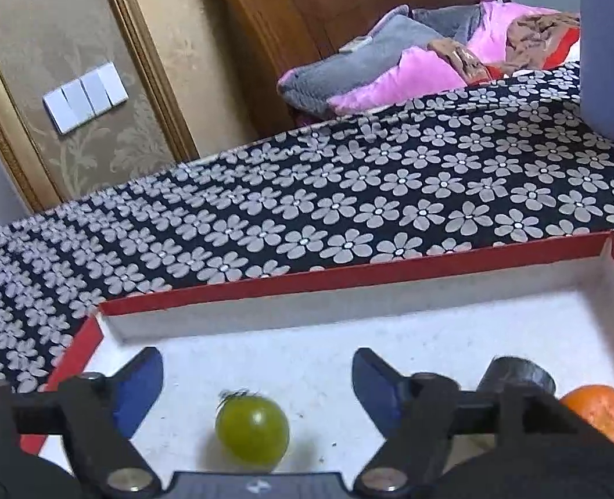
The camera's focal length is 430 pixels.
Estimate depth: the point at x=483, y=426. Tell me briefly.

I'd estimate 3.5 inches.

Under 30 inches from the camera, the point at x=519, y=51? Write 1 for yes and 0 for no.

0

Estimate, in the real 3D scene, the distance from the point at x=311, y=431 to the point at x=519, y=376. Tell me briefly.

Straight line: 3.9 inches.

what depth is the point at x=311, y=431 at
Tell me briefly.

Estimated at 7.6 inches.

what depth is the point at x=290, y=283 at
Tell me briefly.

9.2 inches.

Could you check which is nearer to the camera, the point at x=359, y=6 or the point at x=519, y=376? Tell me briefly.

Going with the point at x=519, y=376.

